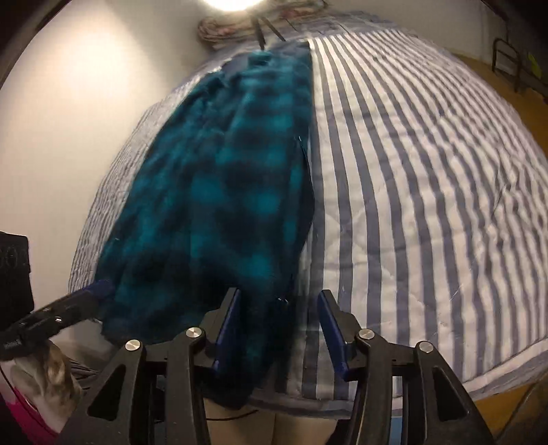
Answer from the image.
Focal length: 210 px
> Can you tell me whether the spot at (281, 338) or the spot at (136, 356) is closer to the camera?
the spot at (136, 356)
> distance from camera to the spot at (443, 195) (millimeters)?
136 millimeters
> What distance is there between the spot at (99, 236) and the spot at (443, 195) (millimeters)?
522 millimeters
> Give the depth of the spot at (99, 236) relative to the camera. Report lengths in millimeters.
316 millimeters
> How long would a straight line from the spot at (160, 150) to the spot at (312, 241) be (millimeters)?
260 millimeters
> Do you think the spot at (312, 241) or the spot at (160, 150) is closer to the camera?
the spot at (312, 241)
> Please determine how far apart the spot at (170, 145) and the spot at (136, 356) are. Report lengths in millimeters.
285 millimeters
